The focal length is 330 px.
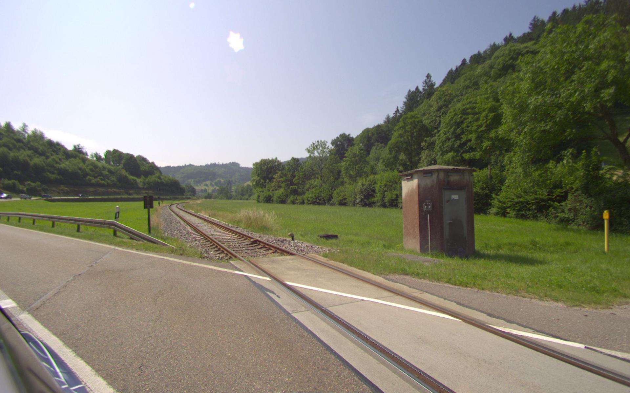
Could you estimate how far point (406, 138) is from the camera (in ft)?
162

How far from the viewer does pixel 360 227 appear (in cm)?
2173

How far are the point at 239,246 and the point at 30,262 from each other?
5.77m

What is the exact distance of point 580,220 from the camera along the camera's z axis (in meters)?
21.3

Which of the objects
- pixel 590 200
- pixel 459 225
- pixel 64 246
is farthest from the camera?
pixel 590 200

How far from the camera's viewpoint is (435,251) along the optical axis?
29.0ft

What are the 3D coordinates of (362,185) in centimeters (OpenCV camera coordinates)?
(968, -178, 6070)

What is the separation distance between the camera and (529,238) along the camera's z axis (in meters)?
15.1

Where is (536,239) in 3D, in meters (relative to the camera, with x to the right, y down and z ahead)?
(10.06, 1.93, 14.53)

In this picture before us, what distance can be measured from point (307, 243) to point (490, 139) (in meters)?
26.3

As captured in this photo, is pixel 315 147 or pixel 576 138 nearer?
pixel 576 138

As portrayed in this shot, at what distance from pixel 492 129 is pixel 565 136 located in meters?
11.5

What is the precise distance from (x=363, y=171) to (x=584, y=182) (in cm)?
5026

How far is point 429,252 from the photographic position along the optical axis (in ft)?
29.4

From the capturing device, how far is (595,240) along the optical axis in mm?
14891

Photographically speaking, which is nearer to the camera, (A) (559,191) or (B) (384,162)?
(A) (559,191)

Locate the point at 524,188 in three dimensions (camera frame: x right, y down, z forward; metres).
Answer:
(14.30, -0.44, 21.83)

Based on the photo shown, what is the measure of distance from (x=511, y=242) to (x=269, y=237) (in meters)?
10.8

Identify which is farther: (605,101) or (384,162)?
(384,162)

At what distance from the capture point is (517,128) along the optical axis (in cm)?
1971

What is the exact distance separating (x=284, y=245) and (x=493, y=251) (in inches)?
267

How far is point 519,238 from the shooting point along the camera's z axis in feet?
52.0

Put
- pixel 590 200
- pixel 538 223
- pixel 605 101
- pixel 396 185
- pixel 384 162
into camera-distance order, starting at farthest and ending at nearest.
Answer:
pixel 396 185 → pixel 384 162 → pixel 538 223 → pixel 590 200 → pixel 605 101
